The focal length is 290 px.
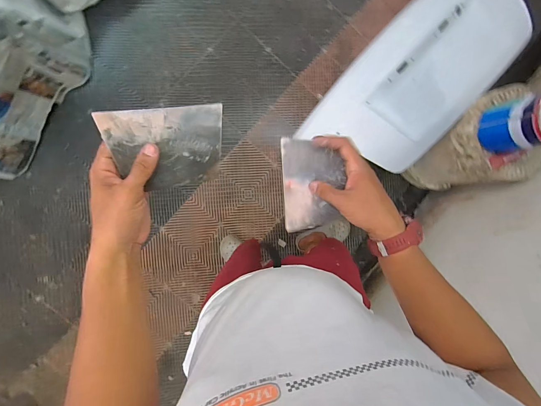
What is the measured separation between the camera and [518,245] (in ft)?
2.779

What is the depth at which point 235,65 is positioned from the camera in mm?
1440

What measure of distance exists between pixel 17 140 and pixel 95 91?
38.4 cm

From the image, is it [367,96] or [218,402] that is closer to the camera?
[218,402]

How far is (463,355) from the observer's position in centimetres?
33.9

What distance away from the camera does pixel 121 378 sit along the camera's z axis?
0.336m

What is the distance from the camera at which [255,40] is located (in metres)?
1.438

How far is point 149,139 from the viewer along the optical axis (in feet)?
1.202

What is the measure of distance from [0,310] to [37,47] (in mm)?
1163

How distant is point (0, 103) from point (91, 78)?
372mm

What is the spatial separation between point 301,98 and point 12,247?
1519mm

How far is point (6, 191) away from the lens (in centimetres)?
136.3

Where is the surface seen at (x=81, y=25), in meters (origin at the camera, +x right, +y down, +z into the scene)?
(-0.757, -0.718, 1.236)

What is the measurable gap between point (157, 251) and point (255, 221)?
489 mm

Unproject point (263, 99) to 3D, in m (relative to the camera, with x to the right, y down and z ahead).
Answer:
(-0.026, -0.519, 1.457)

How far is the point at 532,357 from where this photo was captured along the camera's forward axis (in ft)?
1.933

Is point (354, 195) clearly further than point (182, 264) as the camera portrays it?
No

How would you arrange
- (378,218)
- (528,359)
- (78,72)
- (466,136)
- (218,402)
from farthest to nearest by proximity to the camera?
(78,72) > (466,136) > (528,359) > (378,218) > (218,402)

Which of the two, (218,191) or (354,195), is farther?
(218,191)

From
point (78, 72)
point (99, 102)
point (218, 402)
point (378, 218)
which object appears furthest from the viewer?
point (99, 102)

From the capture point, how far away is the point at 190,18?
4.639 ft

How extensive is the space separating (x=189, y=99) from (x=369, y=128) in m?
0.887

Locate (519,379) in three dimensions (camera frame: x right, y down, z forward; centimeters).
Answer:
(29.0, 20.5, 31.6)
